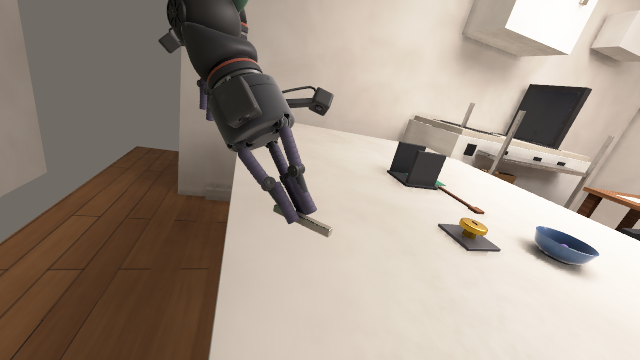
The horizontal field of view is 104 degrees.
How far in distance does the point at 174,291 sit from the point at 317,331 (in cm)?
112.1

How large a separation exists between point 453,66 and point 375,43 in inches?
28.69

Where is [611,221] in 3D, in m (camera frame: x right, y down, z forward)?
(3.410, 0.485, 2.933)

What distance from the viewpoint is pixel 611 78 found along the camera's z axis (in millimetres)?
2540

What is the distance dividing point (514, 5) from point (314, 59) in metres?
1.308

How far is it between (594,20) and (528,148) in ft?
4.955

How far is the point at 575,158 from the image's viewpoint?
2.043 metres

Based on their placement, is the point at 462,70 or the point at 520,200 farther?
the point at 462,70

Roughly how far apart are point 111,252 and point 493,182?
77.31 inches

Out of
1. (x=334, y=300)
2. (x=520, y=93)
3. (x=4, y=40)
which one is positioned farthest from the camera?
(x=520, y=93)

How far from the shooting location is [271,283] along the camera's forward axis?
13.48 inches

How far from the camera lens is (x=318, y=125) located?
196.9cm

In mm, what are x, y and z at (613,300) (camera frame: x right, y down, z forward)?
(580, 238, 496)

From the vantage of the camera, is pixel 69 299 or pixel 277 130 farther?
pixel 69 299

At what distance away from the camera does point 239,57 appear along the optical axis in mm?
270

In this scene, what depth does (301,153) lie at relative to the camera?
978mm

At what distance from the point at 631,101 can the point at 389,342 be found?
4.265 meters

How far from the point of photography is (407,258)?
47.1 centimetres

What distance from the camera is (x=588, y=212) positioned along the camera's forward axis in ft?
6.071

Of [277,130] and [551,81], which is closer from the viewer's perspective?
[277,130]

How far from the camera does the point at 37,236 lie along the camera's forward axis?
1.251 meters

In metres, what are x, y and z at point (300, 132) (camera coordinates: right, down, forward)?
(-0.106, -0.258, 1.360)

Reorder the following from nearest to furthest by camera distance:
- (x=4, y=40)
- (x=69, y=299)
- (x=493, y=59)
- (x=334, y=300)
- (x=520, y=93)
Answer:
(x=334, y=300) < (x=69, y=299) < (x=4, y=40) < (x=493, y=59) < (x=520, y=93)
